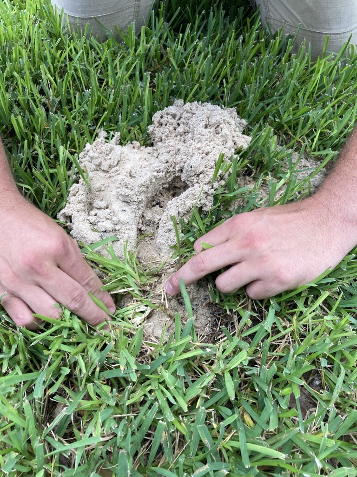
(1) Measured from the camera, is the point at x=156, y=21 farther than the point at x=213, y=379? Return a boolean.
Solution: True
(2) What is the distance between the camera and the clump of soil in cm?
Solution: 46.8 centimetres from the camera.
(3) Tell me the distance from the camera to the point at x=353, y=156. [cm]
Solution: Looks like 47.9 centimetres.
(4) Where along the depth axis is the point at x=125, y=336, counting from the camera in cm?
Solution: Around 40.2 centimetres.
